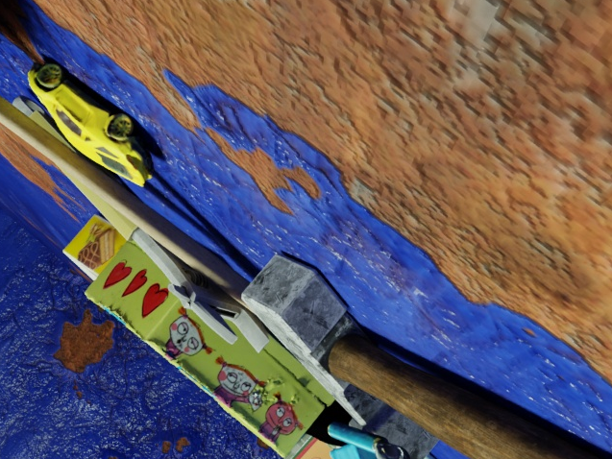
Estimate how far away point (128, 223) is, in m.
0.645
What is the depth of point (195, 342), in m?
0.745
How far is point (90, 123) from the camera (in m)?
0.530
